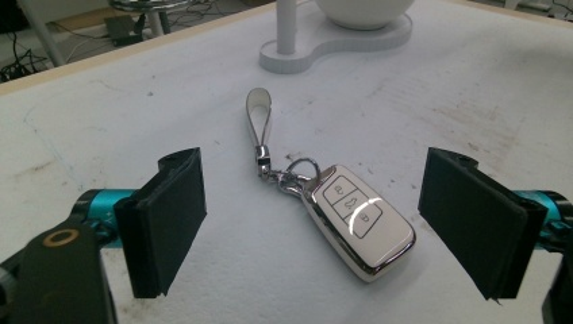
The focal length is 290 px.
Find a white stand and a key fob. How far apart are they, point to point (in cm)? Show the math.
White stand: pixel (289, 54), depth ~ 31.1 cm
Key fob: pixel (370, 235), depth ~ 14.9 cm
Gap in the image plane ~ 15.6 cm
Depth gap = 31.1 - 14.9 = 16.2 cm
Straight-line distance = sqrt(gap in the image plane**2 + depth gap**2) = sqrt(15.6**2 + 16.2**2) = 22.5 cm
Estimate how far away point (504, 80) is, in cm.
31.3
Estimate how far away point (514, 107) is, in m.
0.272
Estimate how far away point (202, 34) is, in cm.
38.1
